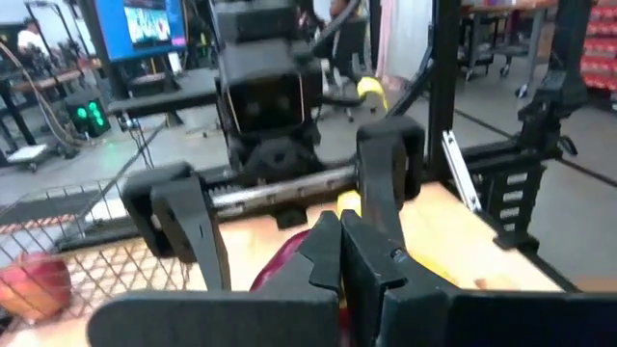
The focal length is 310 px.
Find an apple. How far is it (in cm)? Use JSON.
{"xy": [35, 279], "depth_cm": 40.6}
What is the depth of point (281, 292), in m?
0.06
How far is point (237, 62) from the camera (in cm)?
17.7
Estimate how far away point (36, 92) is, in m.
3.55
